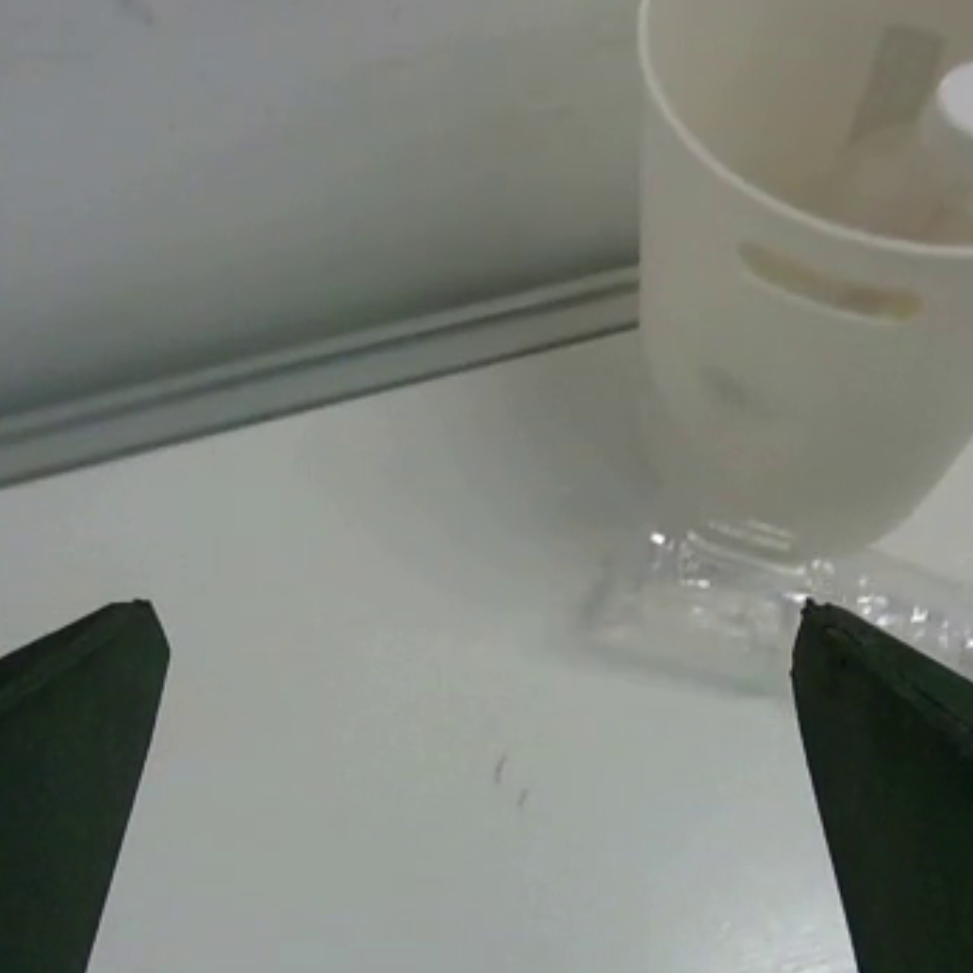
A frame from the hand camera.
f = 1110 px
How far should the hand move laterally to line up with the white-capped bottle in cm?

Right: 15.6 cm

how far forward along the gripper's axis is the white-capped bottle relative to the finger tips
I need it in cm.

25.0 cm

